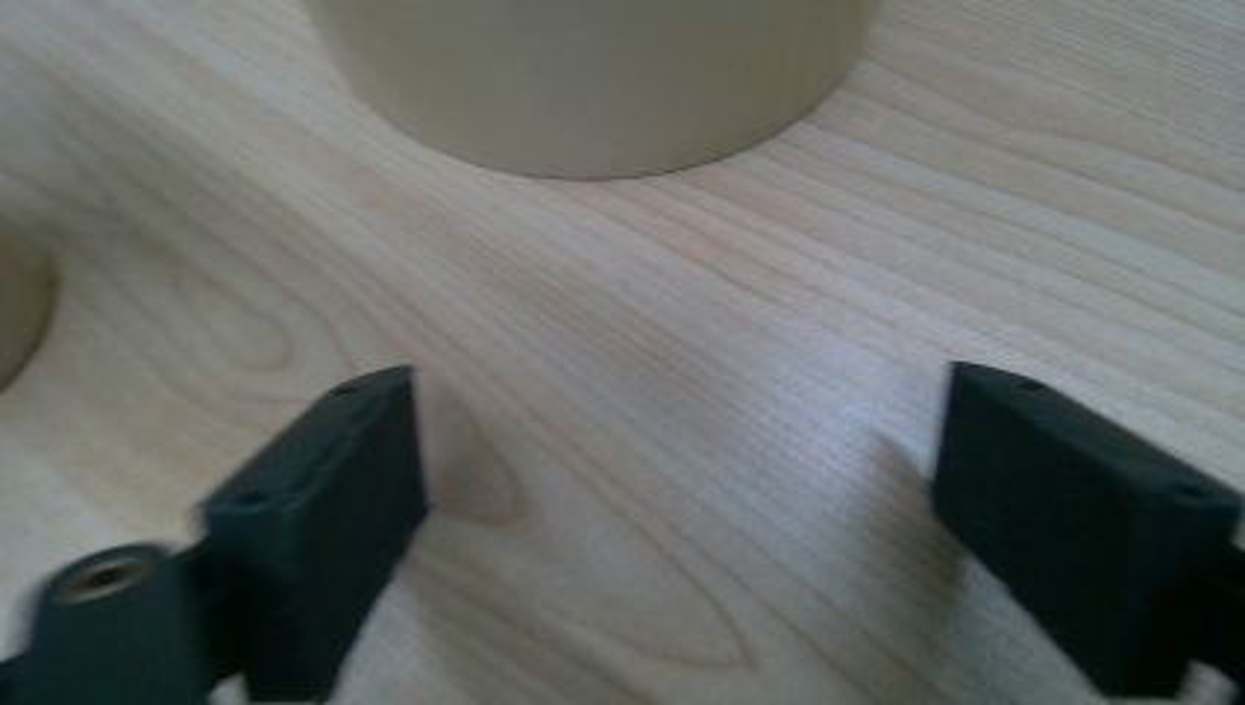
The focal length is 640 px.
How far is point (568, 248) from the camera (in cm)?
12.2
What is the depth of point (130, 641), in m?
0.048
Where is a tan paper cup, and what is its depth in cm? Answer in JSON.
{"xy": [576, 89], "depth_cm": 10.9}
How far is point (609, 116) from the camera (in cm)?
11.4
